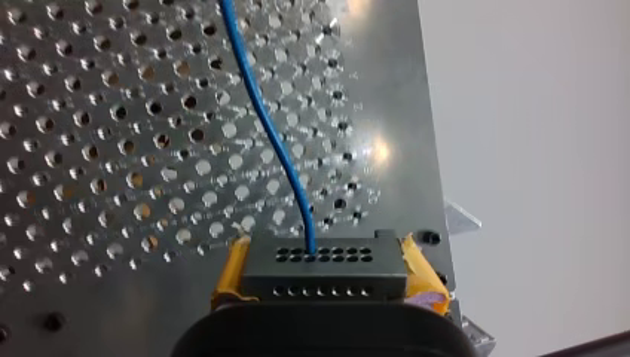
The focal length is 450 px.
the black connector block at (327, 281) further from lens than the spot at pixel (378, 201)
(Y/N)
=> N
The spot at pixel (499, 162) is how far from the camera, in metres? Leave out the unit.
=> 0.344
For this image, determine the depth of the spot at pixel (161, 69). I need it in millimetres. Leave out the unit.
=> 262
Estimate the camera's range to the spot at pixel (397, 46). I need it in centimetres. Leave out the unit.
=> 28.7
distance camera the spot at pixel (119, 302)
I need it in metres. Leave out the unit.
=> 0.272
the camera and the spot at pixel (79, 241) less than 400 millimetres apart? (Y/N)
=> Y
